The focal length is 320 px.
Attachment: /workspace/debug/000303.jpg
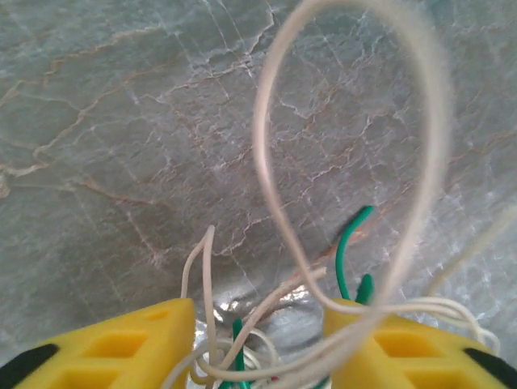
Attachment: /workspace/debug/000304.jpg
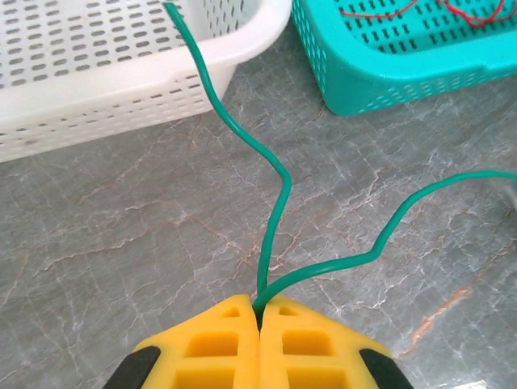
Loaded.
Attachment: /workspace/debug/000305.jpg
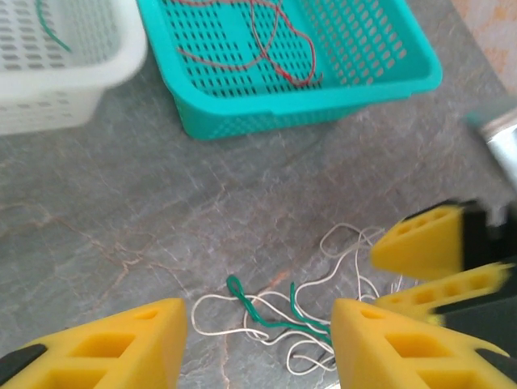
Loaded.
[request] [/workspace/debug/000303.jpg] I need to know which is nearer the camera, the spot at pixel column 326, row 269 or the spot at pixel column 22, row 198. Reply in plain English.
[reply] That would be the spot at pixel column 22, row 198.
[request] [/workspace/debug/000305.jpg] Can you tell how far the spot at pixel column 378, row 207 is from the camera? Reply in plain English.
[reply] Roughly 35.0 centimeters.
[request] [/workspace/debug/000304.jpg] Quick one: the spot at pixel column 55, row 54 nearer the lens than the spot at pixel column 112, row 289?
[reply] no
